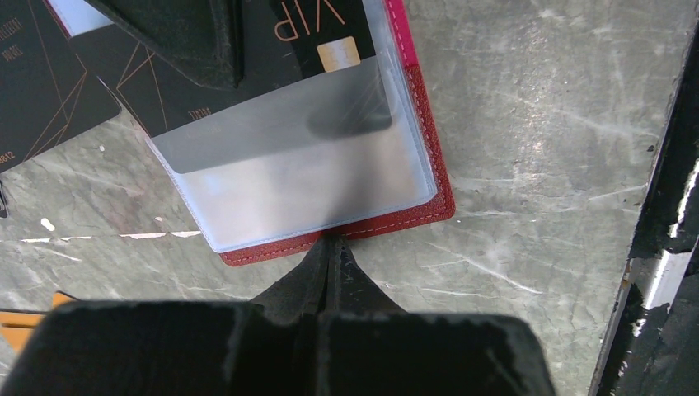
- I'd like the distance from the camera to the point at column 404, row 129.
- 11.7 cm
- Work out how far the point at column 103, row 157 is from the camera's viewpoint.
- 14.7 cm
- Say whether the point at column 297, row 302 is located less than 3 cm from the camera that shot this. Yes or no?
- no
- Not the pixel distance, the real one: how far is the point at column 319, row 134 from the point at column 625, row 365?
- 17.8 cm
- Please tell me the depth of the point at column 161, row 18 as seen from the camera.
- 8.8 cm
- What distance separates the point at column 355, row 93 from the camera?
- 11.1 cm
